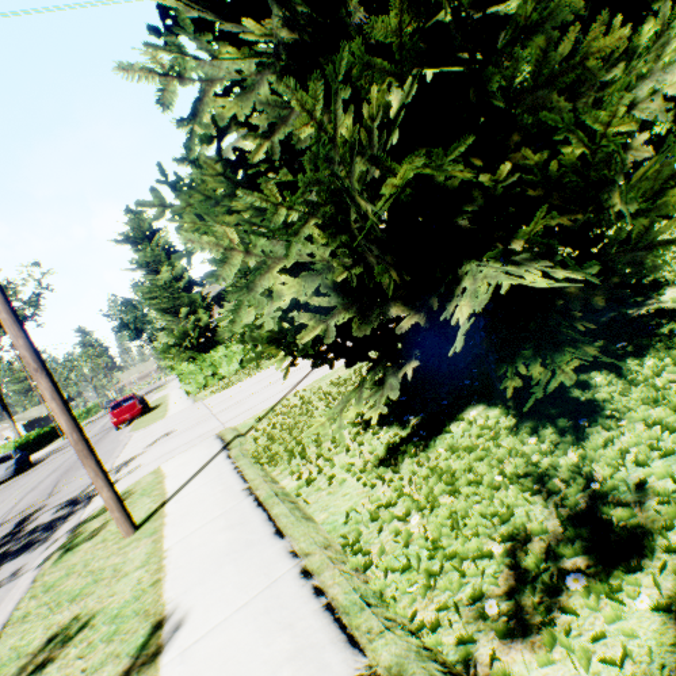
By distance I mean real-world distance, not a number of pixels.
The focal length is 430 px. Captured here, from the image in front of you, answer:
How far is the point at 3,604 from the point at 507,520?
24.6 feet

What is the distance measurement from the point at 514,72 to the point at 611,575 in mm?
3257

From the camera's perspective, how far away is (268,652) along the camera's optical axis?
2922mm

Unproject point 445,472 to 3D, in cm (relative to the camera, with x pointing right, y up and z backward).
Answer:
(101, -124, -404)

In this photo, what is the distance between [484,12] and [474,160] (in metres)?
1.15

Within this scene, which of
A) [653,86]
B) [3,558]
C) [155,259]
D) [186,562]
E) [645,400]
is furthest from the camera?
[155,259]

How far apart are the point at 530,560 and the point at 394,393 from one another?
5.62 feet

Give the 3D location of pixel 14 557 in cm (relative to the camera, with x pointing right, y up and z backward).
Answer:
(-623, -422, -903)

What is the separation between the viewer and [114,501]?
648cm

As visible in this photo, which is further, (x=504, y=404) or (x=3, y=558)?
(x=3, y=558)

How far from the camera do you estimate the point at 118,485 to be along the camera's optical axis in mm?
10748

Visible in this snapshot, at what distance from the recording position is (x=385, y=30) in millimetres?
2663

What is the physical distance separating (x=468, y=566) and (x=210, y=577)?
8.53ft

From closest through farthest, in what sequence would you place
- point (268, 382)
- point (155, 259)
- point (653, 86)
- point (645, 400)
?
1. point (645, 400)
2. point (653, 86)
3. point (268, 382)
4. point (155, 259)

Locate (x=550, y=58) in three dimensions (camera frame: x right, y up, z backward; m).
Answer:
(1.43, 1.87, -2.73)

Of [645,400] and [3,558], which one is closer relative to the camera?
[645,400]

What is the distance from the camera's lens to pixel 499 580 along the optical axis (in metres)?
2.64

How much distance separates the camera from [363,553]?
352 centimetres

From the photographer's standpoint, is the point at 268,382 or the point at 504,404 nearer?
the point at 504,404

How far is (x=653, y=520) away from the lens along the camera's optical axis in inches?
97.1

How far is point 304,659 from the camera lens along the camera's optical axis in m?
2.72

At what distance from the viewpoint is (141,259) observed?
2775cm

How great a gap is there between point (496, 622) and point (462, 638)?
21 centimetres
